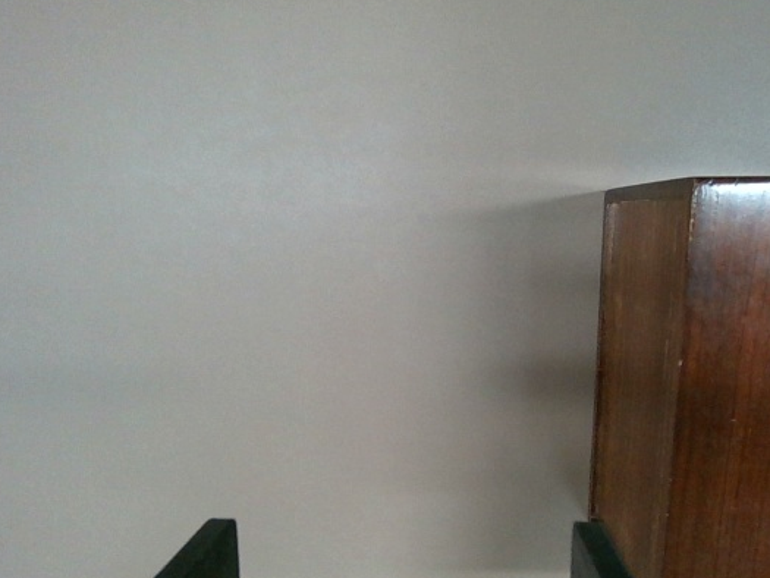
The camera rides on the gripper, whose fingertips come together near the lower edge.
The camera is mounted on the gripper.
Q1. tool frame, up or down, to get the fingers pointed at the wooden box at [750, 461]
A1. down

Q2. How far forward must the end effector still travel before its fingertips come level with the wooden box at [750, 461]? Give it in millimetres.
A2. around 204 millimetres

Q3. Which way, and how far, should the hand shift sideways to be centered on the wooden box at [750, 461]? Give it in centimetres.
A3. right by 21.3 centimetres

